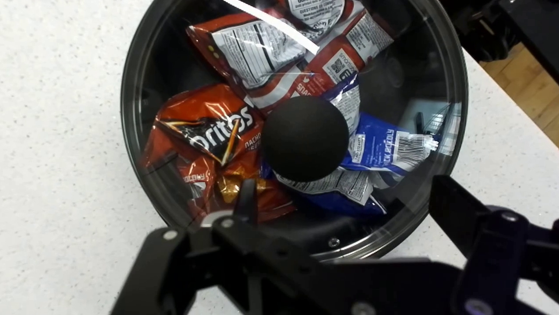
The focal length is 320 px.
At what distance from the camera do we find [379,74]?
12.43 inches

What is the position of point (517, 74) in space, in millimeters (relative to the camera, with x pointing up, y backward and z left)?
(315, -1200, -899)

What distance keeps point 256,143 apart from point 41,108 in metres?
0.219

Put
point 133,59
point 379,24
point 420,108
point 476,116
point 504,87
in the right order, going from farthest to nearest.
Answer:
point 504,87, point 476,116, point 420,108, point 379,24, point 133,59

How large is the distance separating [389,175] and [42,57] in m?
0.344

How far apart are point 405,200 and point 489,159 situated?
122mm

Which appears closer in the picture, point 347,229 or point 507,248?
point 507,248

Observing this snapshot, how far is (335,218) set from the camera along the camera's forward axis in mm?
324

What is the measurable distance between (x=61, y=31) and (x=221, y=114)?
0.586ft

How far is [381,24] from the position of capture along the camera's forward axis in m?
0.283

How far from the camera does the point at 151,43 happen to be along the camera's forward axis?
0.833 ft

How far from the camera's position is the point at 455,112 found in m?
0.269

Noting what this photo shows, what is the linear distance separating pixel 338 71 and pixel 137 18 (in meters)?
0.195

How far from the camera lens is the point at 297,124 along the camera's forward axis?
20.7cm

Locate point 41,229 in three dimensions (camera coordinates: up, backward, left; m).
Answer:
(-0.076, -0.345, 0.252)

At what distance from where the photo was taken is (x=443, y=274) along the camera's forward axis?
87mm

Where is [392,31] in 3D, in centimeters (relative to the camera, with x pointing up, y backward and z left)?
(11.4, -28.8, -10.2)

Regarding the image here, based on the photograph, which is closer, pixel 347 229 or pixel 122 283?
pixel 347 229

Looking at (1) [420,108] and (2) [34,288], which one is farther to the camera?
(2) [34,288]

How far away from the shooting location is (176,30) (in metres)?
0.265

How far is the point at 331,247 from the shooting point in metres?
0.312

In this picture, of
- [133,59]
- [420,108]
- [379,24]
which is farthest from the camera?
[420,108]

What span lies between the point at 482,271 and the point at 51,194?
38.5cm
